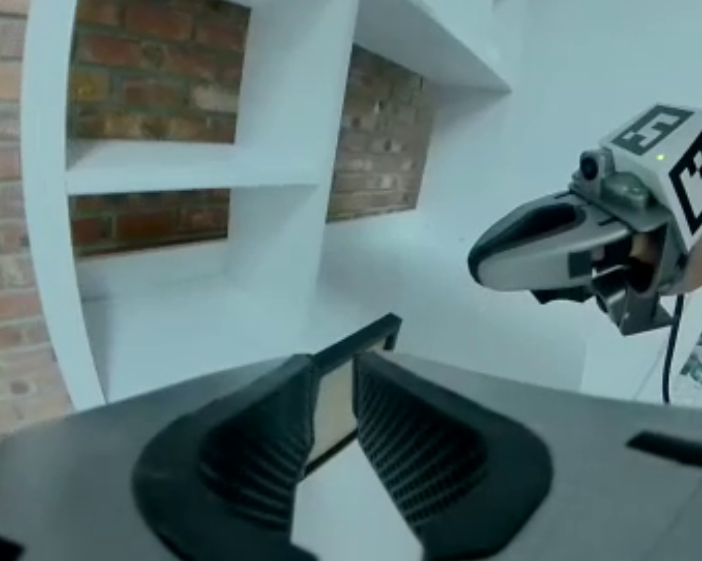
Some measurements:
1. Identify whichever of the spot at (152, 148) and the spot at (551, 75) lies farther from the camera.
the spot at (551, 75)
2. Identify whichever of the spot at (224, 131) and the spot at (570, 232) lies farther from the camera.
the spot at (224, 131)
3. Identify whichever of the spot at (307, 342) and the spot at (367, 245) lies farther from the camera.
the spot at (367, 245)
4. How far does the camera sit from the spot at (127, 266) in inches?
17.2 inches
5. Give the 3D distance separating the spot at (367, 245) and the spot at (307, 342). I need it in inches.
18.6 inches
